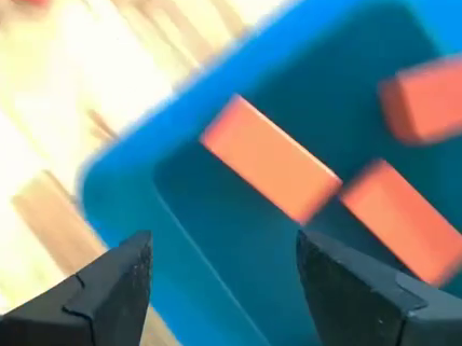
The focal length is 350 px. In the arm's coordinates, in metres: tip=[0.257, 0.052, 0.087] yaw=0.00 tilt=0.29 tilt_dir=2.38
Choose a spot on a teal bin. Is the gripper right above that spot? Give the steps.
Teal bin: at (352, 35)
Going straight down, the gripper lands at: (250, 189)
Error right in the picture ≈ 0.051 m
Error up in the picture ≈ 0.083 m
Picture right, in the arm's axes = (cos(yaw), sin(yaw)) = (cos(0.00), sin(0.00)) = (1.000, 0.000)
Picture up, in the arm's axes = (-sin(yaw), cos(yaw)) = (0.000, 1.000)
Move = error right × picture right + error up × picture up = 0.051 × (1.000, 0.000) + 0.083 × (0.000, 1.000) = (0.051, 0.083) m
Target = tip + move = (0.257, 0.052) + (0.051, 0.083) = (0.308, 0.135) m
Distance to move = √(0.051² + 0.083²) = 0.097 m
Lined up (within 0.02 m)? 0.097 ≥ 0.02, so no
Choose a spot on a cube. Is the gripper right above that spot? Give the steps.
Cube: at (436, 101)
Going straight down, the gripper lands at: (250, 189)
Error right in the picture ≈ 0.084 m
Error up in the picture ≈ 0.047 m
Picture right, in the arm's axes = (cos(yaw), sin(yaw)) = (cos(0.00), sin(0.00)) = (1.000, 0.000)
Picture up, in the arm's axes = (-sin(yaw), cos(yaw)) = (0.000, 1.000)
Move = error right × picture right + error up × picture up = 0.084 × (1.000, 0.000) + 0.047 × (0.000, 1.000) = (0.084, 0.047) m
Target = tip + move = (0.257, 0.052) + (0.084, 0.047) = (0.341, 0.099) m
Distance to move = √(0.084² + 0.047²) = 0.096 m
Lined up (within 0.02 m)? 0.096 ≥ 0.02, so no
